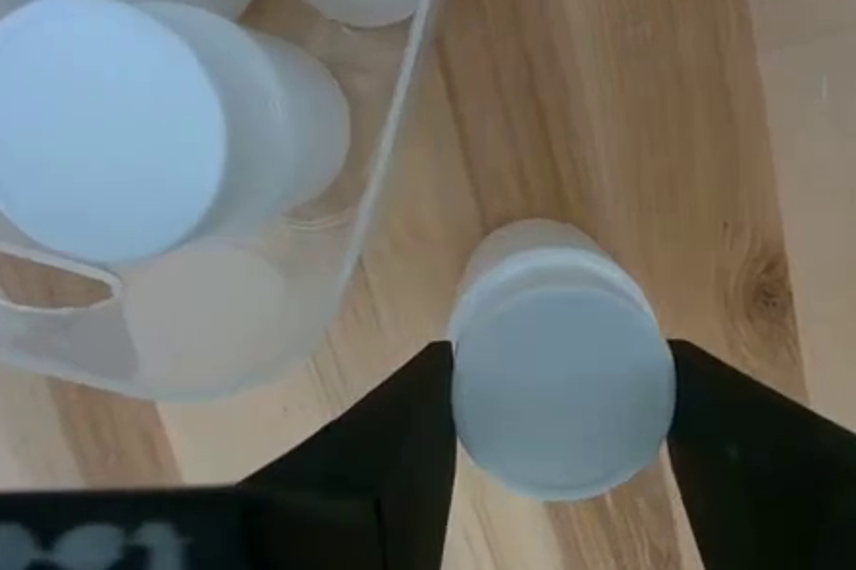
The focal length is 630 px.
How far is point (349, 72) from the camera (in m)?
0.15
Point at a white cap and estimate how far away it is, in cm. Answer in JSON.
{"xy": [91, 104], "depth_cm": 8.4}
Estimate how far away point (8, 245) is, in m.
0.16
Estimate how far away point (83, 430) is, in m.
0.17
